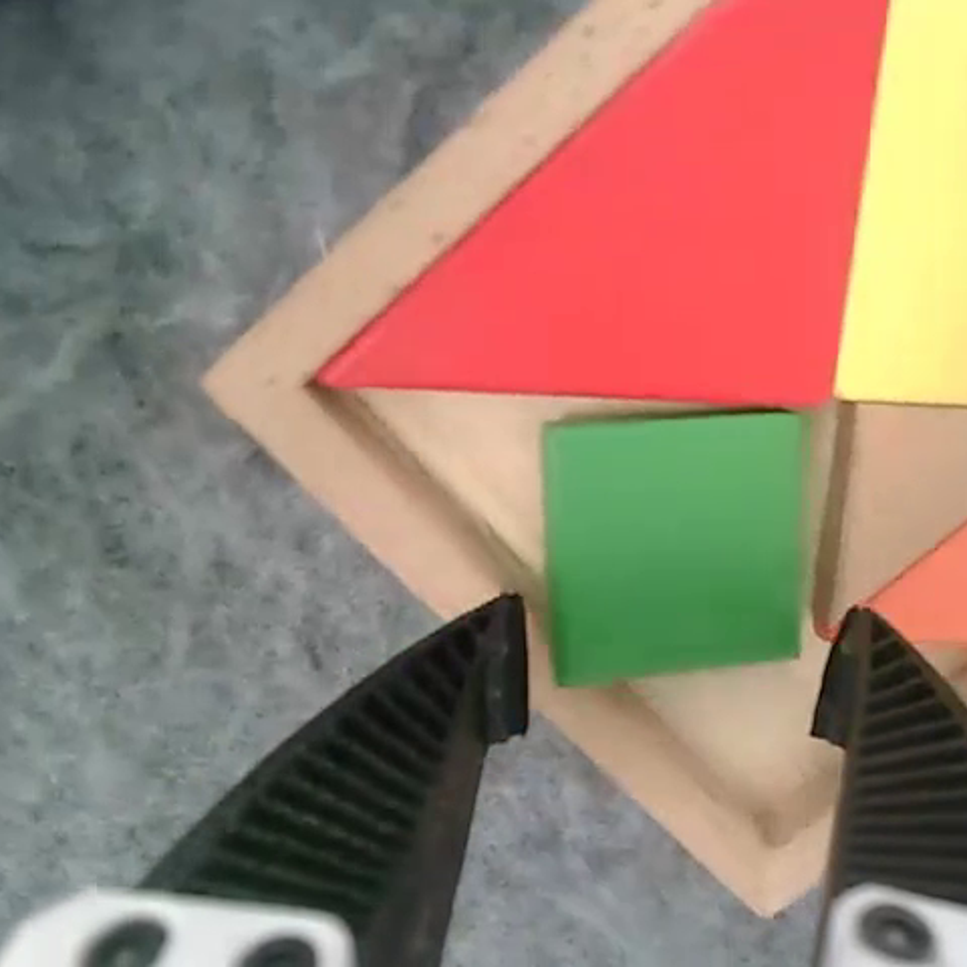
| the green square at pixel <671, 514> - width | 4 centimeters |
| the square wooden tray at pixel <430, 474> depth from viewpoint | 14 centimeters |
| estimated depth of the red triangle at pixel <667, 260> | 13 centimeters |
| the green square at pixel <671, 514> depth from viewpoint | 13 centimeters |
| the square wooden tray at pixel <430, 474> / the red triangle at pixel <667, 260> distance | 5 centimeters |
